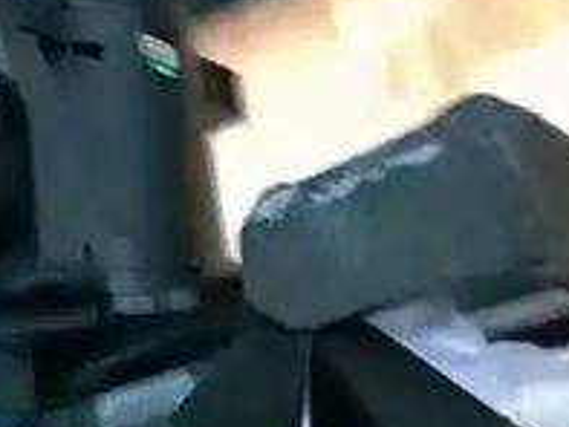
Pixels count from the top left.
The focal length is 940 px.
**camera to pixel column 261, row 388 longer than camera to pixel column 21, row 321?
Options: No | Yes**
No

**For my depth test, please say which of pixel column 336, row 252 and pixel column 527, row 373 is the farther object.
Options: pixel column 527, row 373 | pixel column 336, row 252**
pixel column 527, row 373

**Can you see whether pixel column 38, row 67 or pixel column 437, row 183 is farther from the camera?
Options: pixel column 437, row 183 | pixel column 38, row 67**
pixel column 38, row 67

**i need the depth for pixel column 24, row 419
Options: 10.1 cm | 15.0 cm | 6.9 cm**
15.0 cm

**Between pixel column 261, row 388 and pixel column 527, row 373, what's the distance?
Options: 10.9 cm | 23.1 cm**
23.1 cm

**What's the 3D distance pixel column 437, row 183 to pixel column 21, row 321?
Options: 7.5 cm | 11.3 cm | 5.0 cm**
7.5 cm

